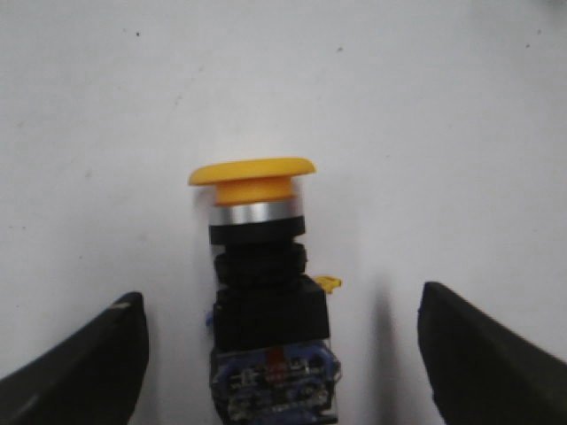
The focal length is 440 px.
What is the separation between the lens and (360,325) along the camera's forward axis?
15.9 cm

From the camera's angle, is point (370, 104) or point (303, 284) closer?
point (303, 284)

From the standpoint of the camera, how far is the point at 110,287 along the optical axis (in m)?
0.145

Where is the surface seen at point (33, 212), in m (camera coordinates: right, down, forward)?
(-0.080, 0.003, 0.142)

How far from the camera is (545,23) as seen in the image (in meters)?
0.177

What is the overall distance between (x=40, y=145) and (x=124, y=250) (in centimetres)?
4.3

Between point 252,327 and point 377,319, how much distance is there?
0.059 meters

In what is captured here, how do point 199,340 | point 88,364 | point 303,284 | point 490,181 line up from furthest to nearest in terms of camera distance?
point 490,181 → point 199,340 → point 303,284 → point 88,364

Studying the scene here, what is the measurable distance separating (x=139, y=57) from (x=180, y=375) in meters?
0.109

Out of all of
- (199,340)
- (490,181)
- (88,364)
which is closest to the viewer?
(88,364)

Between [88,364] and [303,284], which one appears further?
[303,284]

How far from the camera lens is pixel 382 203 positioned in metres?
0.163

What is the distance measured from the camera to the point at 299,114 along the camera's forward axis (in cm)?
15.9

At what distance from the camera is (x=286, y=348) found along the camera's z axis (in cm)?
12.2

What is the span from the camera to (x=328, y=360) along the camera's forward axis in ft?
0.407

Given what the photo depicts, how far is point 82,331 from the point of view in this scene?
0.301 ft

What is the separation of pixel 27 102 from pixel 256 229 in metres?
0.088

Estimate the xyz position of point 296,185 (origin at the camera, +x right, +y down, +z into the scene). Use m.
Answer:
(0.006, -0.006, 0.158)

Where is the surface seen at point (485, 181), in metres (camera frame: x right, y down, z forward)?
(0.079, -0.008, 0.170)

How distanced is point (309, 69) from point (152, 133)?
0.061m

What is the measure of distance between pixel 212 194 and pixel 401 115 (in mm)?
77

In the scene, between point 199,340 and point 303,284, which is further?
point 199,340

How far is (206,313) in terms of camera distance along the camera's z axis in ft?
0.493
